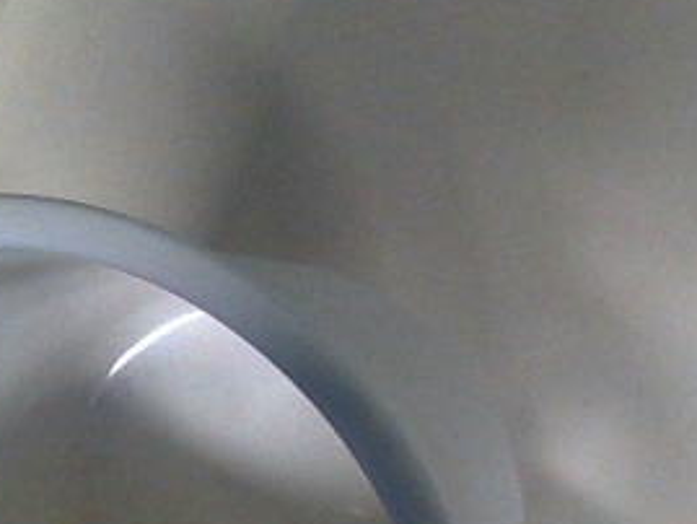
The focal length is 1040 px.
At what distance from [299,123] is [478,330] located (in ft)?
0.18

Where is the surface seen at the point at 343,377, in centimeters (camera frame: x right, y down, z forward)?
(0.0, 0.9, 8.0)

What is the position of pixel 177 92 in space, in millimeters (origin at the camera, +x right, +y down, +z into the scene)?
(-35, -35, 219)

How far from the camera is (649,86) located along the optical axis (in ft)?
0.65

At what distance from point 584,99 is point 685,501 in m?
0.08

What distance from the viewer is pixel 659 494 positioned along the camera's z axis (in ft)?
0.61

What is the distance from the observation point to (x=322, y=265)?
20.6 centimetres

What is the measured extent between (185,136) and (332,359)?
14.4 centimetres

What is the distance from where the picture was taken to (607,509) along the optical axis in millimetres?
187

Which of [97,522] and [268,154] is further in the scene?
[268,154]

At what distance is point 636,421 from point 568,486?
0.02 metres

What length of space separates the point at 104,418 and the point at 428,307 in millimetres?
64

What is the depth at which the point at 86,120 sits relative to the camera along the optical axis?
22.2cm

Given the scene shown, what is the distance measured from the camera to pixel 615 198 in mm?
196

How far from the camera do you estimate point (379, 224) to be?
8.08 inches

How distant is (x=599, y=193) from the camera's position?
0.646ft

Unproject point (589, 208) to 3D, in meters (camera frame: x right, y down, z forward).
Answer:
(0.046, -0.010, 0.197)

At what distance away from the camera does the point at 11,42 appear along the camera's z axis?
0.23m

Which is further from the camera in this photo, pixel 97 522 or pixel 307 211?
pixel 307 211

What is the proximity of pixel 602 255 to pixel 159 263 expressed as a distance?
0.13 metres
